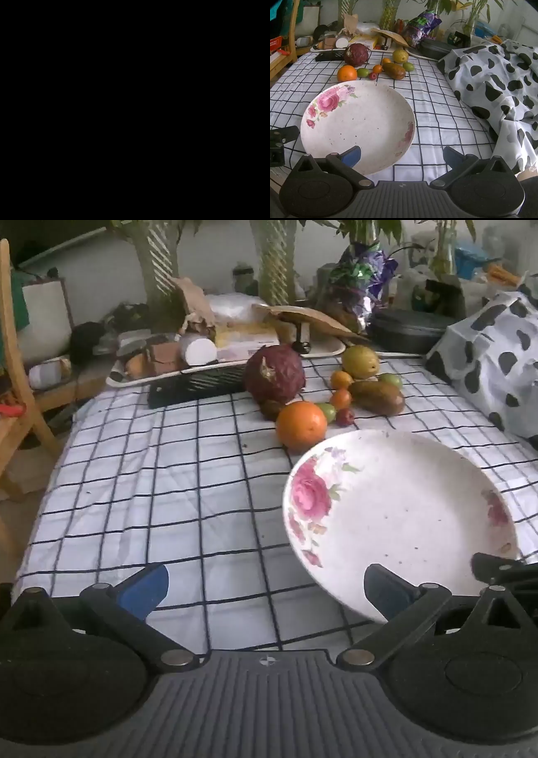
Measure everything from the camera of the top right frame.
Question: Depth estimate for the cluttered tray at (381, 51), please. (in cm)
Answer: Approximately 43.2 cm

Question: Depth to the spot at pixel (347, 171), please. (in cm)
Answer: Approximately 6.4 cm

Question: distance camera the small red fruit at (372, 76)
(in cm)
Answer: Approximately 31.2 cm

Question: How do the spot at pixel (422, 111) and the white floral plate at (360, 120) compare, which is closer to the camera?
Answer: The white floral plate at (360, 120)

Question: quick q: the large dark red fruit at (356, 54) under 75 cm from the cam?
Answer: Yep

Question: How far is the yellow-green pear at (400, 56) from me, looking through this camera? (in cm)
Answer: Approximately 37.6 cm

